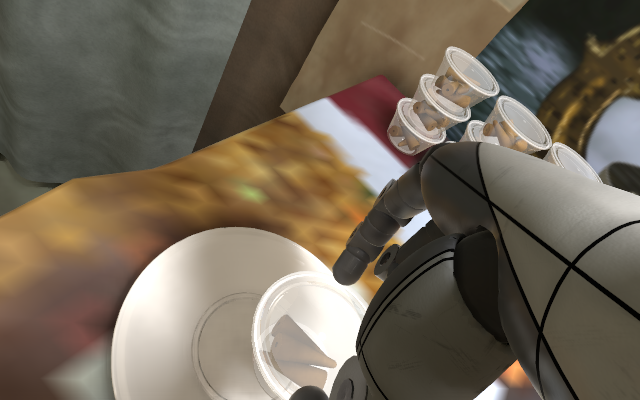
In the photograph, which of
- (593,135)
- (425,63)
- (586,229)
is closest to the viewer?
(586,229)

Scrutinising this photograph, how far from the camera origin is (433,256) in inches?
3.43

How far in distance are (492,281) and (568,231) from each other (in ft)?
0.057

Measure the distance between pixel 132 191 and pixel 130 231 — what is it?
31 millimetres

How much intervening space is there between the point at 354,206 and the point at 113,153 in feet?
2.223

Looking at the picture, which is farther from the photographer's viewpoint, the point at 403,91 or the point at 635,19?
the point at 403,91

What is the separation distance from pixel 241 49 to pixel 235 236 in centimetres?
52.3

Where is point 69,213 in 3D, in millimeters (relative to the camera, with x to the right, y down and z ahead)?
(-148, 8, 233)

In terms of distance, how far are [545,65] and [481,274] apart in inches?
17.67

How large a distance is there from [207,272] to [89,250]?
0.220 feet

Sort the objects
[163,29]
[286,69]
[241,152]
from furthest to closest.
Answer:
[286,69] → [163,29] → [241,152]

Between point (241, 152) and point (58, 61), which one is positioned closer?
point (241, 152)

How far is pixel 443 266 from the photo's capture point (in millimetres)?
84

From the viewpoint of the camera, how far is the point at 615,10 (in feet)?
1.263

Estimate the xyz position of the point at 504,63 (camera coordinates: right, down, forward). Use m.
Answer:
(0.214, -0.159, 0.458)

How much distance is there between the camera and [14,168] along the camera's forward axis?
0.882 metres

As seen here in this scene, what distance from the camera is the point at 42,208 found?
227 mm

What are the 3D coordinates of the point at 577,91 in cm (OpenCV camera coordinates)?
(28.0, -11.8, 42.9)

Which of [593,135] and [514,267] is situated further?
[593,135]

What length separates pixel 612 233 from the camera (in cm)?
6.1

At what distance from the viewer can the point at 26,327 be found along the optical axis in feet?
0.631

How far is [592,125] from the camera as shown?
0.435 metres

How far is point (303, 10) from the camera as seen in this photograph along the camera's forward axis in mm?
599
